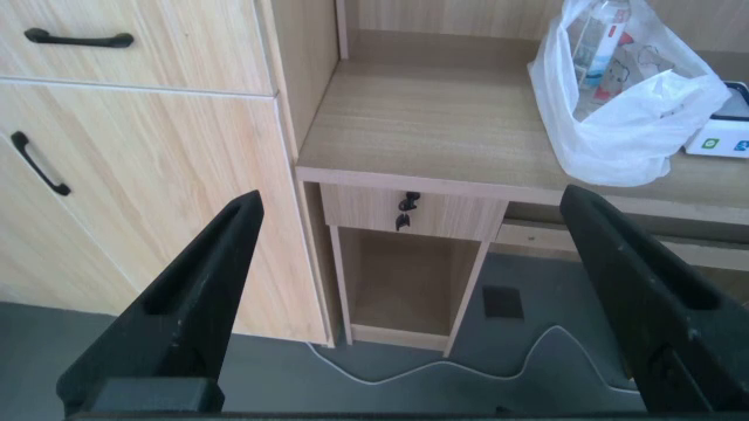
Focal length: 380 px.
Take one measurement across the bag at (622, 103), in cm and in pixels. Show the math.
Actual size ≈ 24.3 cm
Edges: (549, 29), (672, 155)
Size in pixels = sqrt((672 - 549)^2 + (155 - 29)^2) = 176 px
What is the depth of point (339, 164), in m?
0.506
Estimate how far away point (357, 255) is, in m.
0.826
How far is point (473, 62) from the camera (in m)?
0.668
